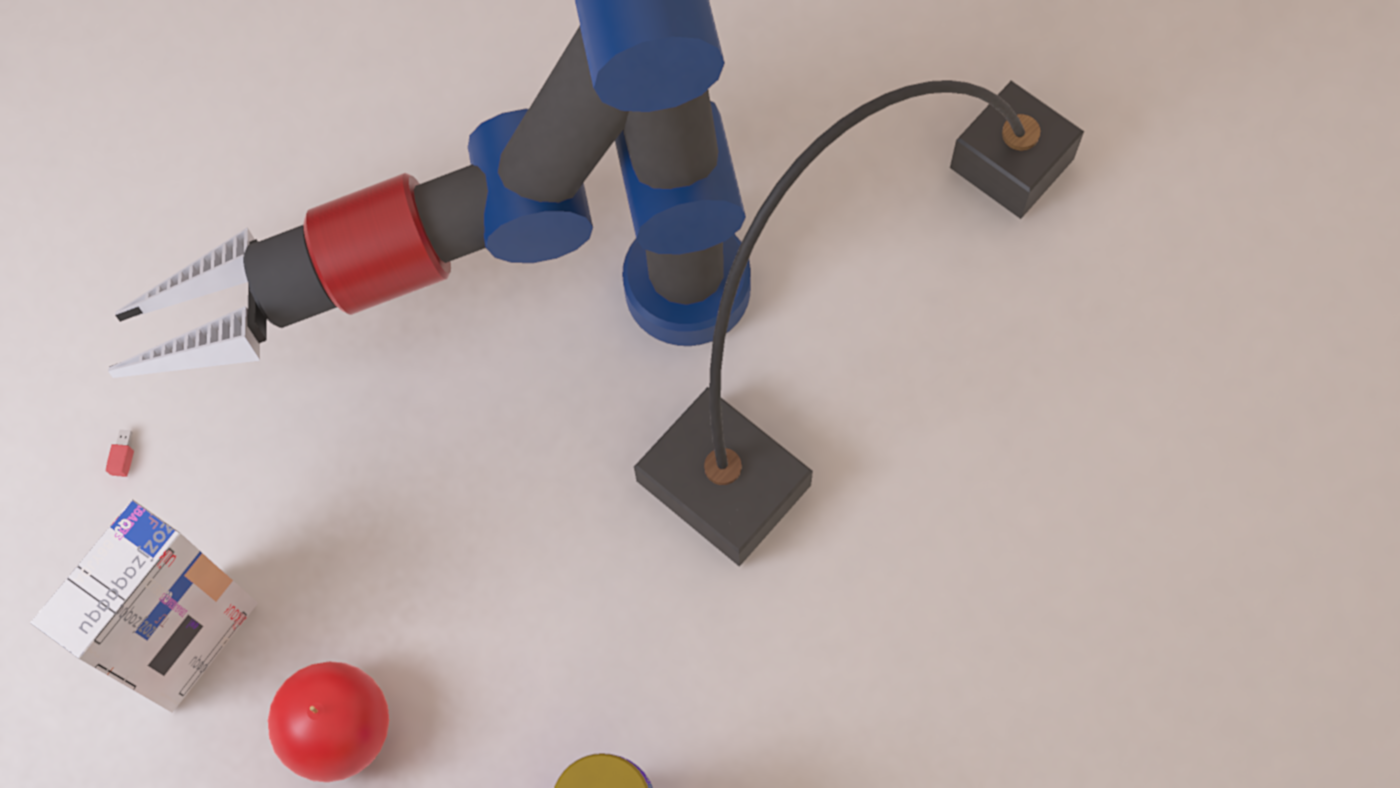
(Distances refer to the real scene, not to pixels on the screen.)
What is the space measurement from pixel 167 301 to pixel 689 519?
383 millimetres

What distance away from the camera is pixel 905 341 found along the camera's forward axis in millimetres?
1222

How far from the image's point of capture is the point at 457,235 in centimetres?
109.3

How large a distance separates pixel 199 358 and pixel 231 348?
0.025 meters

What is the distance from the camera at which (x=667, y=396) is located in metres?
1.211

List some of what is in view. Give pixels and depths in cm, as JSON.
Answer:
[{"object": "plug", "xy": [120, 455], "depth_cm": 119.3}]

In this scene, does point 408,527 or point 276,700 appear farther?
point 408,527

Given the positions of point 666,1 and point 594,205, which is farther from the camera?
point 594,205

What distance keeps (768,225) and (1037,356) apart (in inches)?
8.60

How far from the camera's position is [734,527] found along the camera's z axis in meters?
1.137

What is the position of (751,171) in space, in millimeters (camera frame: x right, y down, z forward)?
(39, -167, 1274)

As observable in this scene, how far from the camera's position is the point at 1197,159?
1268 millimetres

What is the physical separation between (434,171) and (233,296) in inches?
6.89

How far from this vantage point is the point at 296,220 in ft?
4.165

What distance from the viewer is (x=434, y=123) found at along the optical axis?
1.296 metres

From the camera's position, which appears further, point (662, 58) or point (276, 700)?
point (276, 700)

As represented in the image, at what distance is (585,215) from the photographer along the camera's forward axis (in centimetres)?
108.5

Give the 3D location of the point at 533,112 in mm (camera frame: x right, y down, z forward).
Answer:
(-99, -167, 1008)
